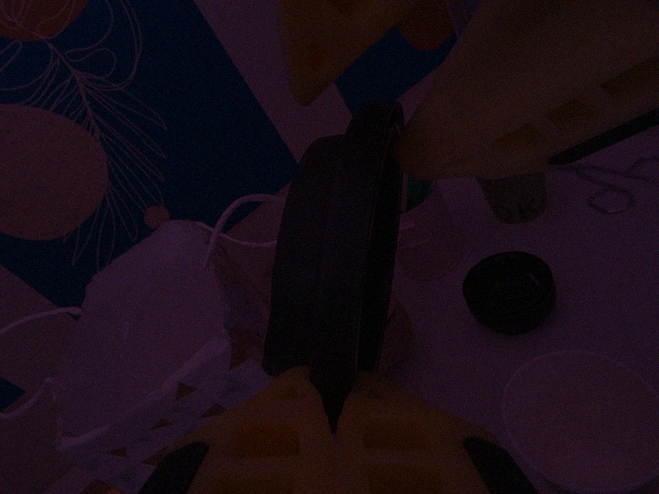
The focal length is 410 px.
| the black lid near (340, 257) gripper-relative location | 0 mm to the right, 38 mm up, 4 mm back |
